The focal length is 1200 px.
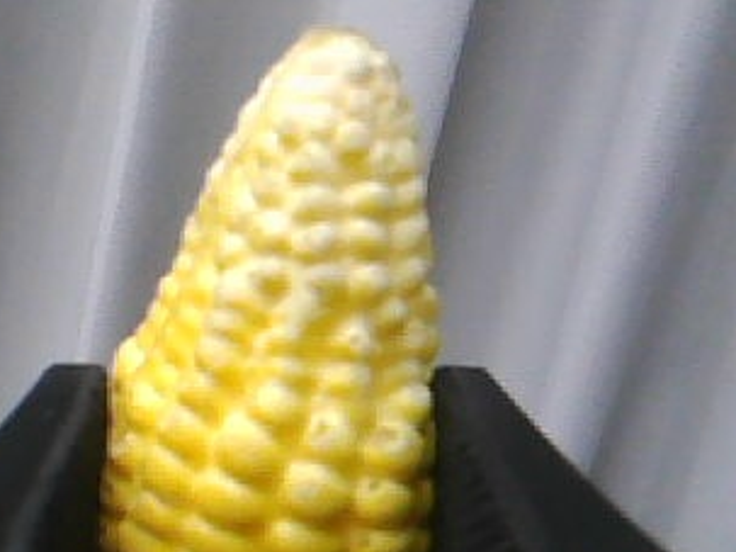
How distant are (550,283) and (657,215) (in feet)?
0.237

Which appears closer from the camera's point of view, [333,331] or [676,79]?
[333,331]

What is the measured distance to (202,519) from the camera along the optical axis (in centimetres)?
10.7

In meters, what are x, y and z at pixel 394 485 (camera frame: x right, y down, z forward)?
(0.002, 0.018, 0.109)

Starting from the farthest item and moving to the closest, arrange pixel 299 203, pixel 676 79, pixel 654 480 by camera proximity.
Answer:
pixel 654 480
pixel 676 79
pixel 299 203

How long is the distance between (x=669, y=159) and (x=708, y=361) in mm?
126

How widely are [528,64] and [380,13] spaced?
0.089m

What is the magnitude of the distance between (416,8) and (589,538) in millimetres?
558

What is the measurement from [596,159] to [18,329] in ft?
1.245

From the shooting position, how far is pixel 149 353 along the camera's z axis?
114 mm

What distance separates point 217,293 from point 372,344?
0.015m

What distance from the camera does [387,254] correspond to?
111mm

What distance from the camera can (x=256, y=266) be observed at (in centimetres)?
10.8

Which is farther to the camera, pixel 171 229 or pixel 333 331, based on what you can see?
pixel 171 229

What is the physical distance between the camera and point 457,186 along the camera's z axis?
689 mm

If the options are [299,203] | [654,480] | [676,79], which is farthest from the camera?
[654,480]

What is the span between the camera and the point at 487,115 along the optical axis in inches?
26.49

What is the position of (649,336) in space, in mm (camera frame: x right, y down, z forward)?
(158, 33, 703)

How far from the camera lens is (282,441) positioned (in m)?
0.107

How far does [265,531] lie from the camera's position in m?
0.107

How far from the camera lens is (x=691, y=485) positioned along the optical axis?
0.739m

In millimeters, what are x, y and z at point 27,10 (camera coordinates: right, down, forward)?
(-200, -155, 682)

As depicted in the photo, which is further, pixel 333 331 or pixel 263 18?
pixel 263 18
